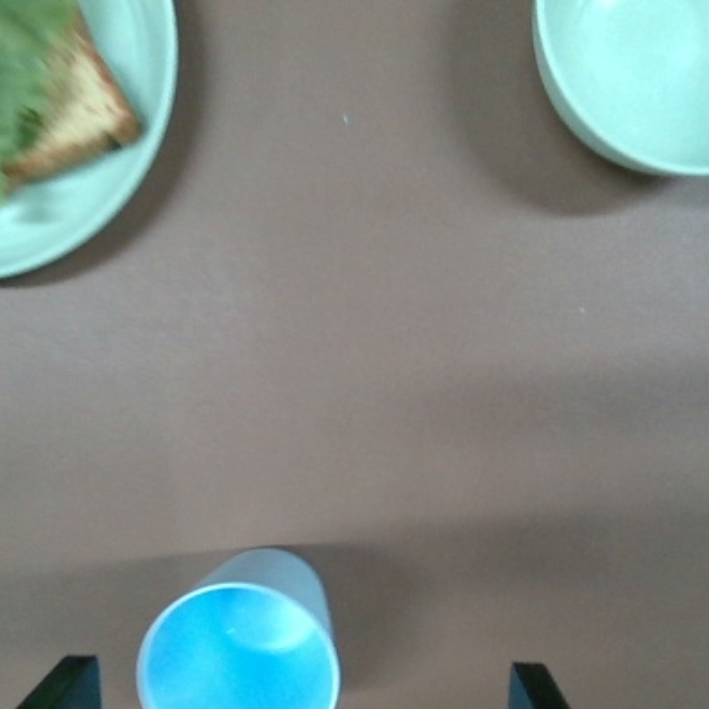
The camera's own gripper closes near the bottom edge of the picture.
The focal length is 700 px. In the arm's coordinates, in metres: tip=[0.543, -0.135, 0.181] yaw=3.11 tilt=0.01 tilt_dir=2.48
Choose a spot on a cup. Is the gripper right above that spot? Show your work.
Cup: at (239, 663)
Spot straight below the gripper: (324, 527)
Offset right in the image ≈ -0.043 m
Offset up in the image ≈ -0.063 m
Image right, in the arm's axes = (cos(yaw), sin(yaw)) = (cos(3.11), sin(3.11)) = (-1.000, 0.032)
Image up, in the arm's axes = (-sin(yaw), cos(yaw)) = (-0.032, -1.000)
Move = offset right × image right + offset up × image up = -0.043 × (-1.000, 0.032) + (-0.063) × (-0.032, -1.000) = (0.045, 0.062) m
Target = tip + move = (0.543, -0.135) + (0.045, 0.062) = (0.588, -0.073) m
Distance to move = √(0.045² + 0.062²) = 0.077 m
Lined up (within 0.02 m)? 0.077 ≥ 0.02, so no
